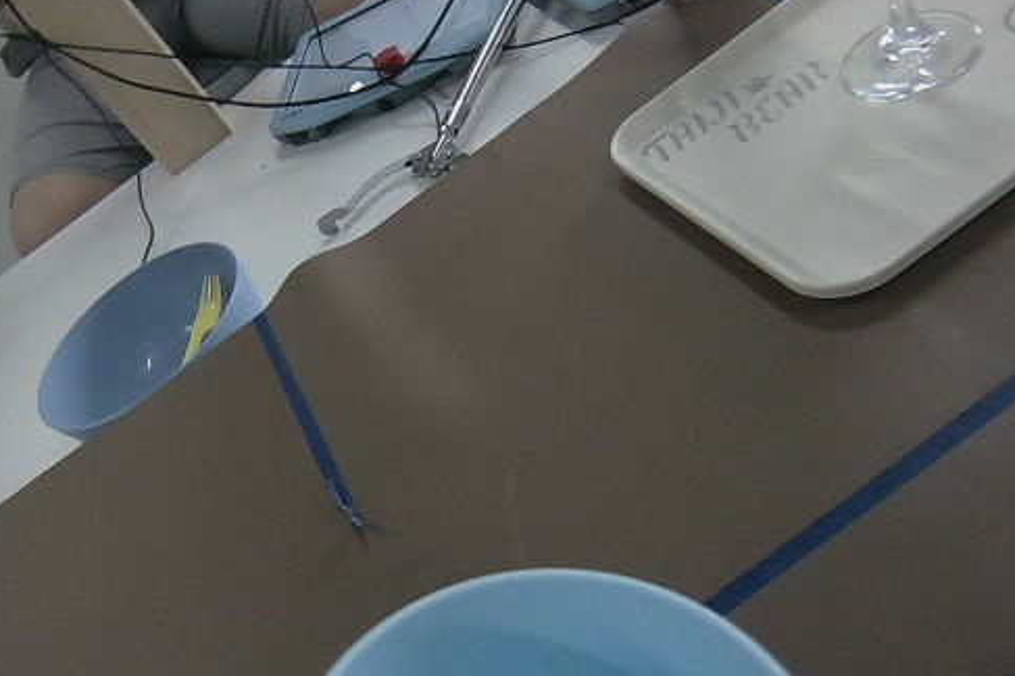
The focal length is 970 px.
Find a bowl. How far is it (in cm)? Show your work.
Location: (121, 351)
Opposite edges: (38, 409), (238, 261)
Apparent span = √((238 − 38)² + (409 − 261)²) = 249 px
Real span ≈ 19.3 cm
Depth = focal length × real span ÷ apparent span = 970 × 19.3 ÷ 249 = 75.2 cm
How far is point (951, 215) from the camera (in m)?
0.421
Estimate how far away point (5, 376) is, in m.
1.043
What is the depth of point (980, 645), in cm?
32.2
